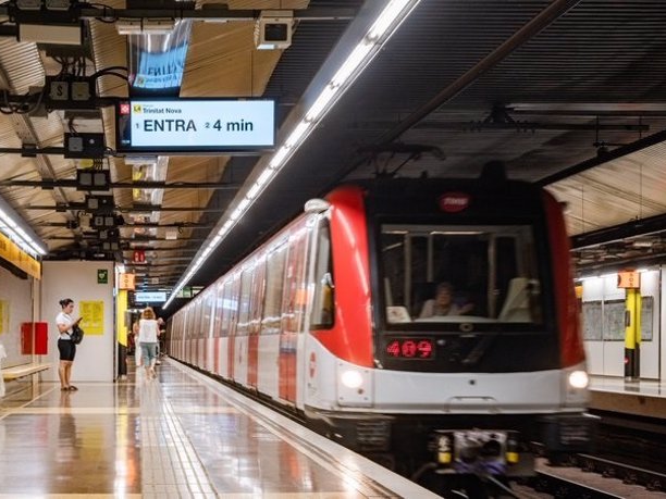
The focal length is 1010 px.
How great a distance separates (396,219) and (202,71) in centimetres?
426

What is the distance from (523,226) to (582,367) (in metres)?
1.27

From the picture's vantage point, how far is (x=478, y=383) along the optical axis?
808 centimetres

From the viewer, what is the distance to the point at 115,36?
10.6m

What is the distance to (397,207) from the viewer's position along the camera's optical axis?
8516mm

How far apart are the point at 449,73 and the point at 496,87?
93 centimetres

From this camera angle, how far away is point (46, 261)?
21.9 m

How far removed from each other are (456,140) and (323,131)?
2.35 meters

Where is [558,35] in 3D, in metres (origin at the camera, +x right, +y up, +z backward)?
(2.43, 2.31, -10.88)

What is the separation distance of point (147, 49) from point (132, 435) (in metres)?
3.68

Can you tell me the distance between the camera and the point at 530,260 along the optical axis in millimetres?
8474

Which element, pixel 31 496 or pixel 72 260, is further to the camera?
pixel 72 260

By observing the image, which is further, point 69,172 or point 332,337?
point 69,172

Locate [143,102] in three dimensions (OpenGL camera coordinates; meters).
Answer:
(-1.84, 1.43, -9.87)

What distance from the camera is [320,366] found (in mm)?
8714

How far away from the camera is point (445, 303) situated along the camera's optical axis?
8260mm

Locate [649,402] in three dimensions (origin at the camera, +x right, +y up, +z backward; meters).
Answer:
(5.81, -2.82, -18.53)

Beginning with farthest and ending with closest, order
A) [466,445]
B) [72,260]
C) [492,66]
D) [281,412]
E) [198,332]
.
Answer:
1. [198,332]
2. [72,260]
3. [281,412]
4. [492,66]
5. [466,445]

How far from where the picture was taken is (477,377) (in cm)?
808

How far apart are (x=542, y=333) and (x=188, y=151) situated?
3861 millimetres

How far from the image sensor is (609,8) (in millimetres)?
9872

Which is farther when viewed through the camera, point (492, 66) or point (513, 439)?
point (492, 66)

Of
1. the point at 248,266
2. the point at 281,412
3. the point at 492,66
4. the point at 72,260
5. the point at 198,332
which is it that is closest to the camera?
the point at 492,66
